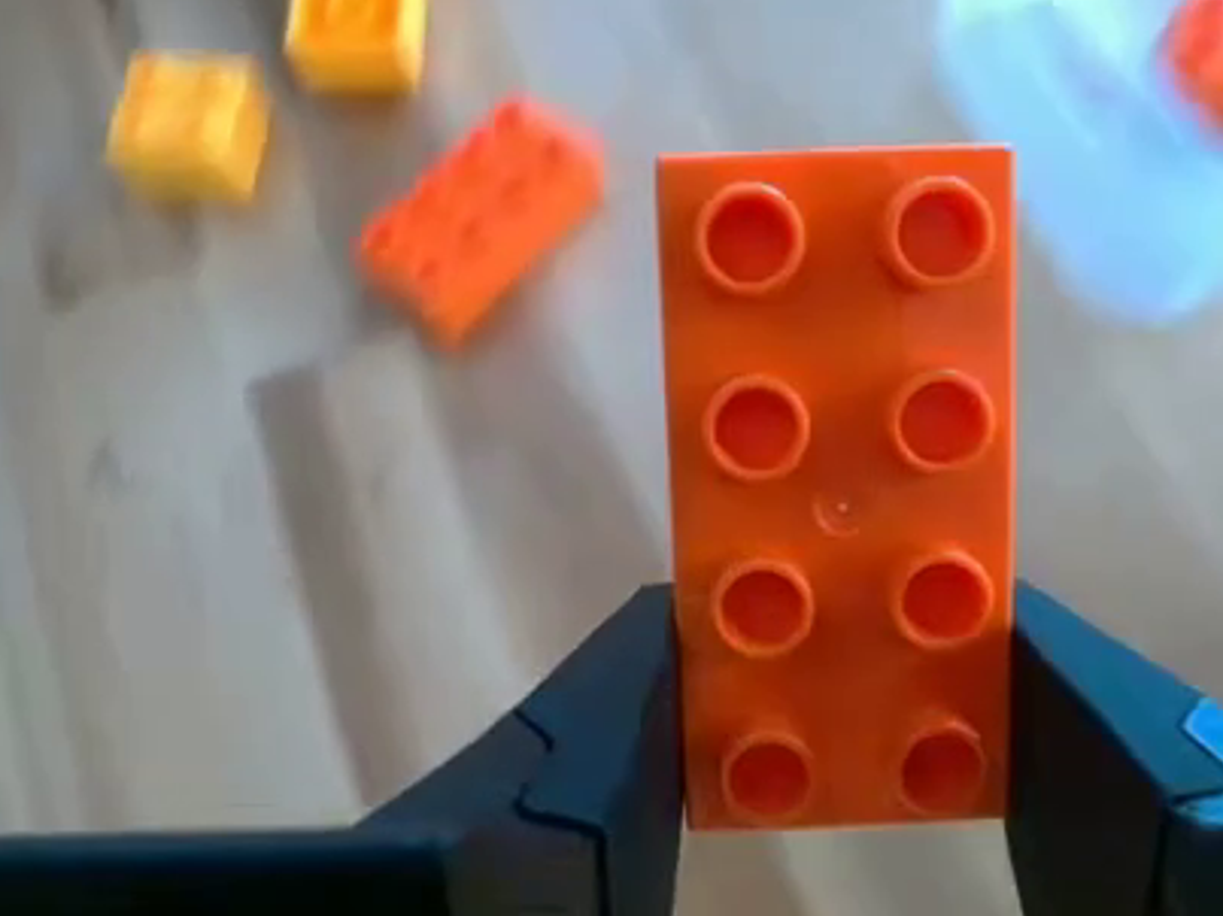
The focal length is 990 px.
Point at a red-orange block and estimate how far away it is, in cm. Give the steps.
Position in the image: (839, 253)
Opposite edges: (833, 153), (860, 822)
Size in pixels = √((860 − 833)² + (822 − 153)²) = 670 px
True size ≈ 6.0 cm
Distance from the camera = focal length × true size / size in pixels = 990 × 6.0 / 670 = 8.9 cm
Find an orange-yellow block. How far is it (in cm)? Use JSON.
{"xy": [359, 4], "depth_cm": 28.3}
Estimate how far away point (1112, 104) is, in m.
0.297
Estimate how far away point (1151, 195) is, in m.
0.302
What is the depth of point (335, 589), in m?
0.248
